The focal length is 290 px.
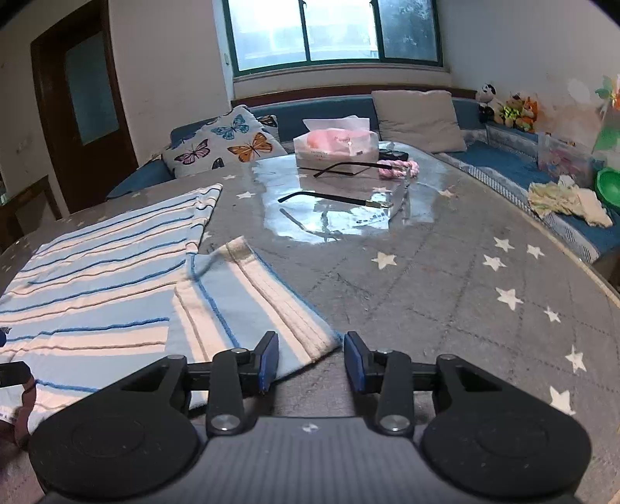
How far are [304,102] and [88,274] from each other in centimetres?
177.1

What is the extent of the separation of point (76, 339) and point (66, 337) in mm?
18

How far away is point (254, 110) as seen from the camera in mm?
1652

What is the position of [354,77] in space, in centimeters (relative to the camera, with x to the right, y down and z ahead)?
(39.5, -170.0, 212.6)

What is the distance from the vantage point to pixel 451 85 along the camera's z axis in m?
2.20

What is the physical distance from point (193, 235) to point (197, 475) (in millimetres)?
304

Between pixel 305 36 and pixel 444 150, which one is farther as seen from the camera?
pixel 305 36

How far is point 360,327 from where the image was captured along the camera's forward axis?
18.6 cm

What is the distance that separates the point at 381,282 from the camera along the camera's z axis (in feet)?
0.72

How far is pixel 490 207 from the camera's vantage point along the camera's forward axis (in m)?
0.30

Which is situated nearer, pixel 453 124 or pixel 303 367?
pixel 303 367

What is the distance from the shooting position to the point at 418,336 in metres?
0.17

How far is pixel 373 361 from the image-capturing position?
0.10m

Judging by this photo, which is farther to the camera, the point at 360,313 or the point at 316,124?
the point at 316,124

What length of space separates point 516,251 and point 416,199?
14.6 centimetres

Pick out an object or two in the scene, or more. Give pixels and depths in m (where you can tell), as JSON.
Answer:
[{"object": "grey starred table", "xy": [446, 291], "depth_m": 0.201}, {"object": "green bowl", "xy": [608, 186]}, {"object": "pink tissue pack", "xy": [335, 145], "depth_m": 0.422}]

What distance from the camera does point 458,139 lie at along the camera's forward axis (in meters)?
1.64

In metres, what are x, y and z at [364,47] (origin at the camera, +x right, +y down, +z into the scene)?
(0.517, -2.116, 2.112)
